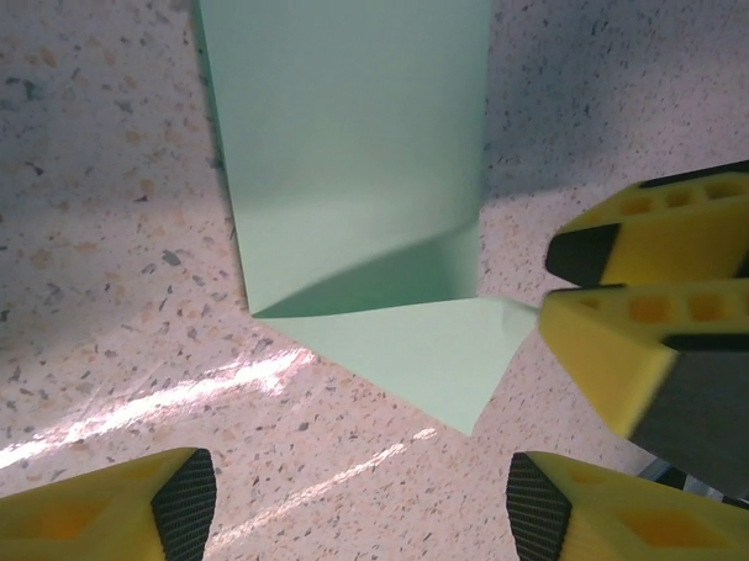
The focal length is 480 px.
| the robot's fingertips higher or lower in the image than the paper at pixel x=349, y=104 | lower |
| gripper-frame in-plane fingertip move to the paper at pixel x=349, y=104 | left: 4 mm, up: 59 mm |
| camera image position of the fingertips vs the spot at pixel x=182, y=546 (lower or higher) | higher |
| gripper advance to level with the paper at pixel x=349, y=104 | 83 mm |
